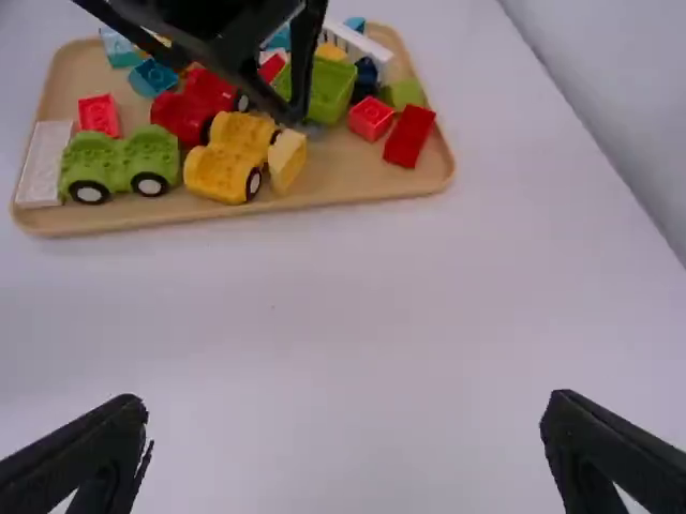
Compute the distance from the fingertips to the green open-topped block at (x=329, y=89).
1: 228 millimeters 2: 906 millimeters 3: 572 millimeters 4: 361 millimeters
4
Euclidean distance, fingertips → the wooden tray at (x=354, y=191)?
1: 297 millimeters 2: 605 millimeters 3: 1230 millimeters
1
Is the separation between the white block at (x=45, y=160) and the tool tip below 240 millimeters?
1: Yes 2: No
2
